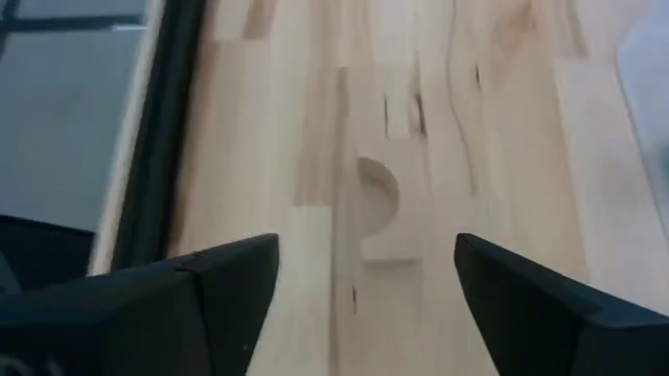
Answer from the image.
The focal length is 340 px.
| the half-round notch @ (x=378, y=212) depth | 19.0 cm |
| the point at (x=325, y=200) → the half-round notch @ (x=378, y=212) length | 3.1 cm |
| the point at (x=587, y=306) depth from viewpoint | 6.1 cm |
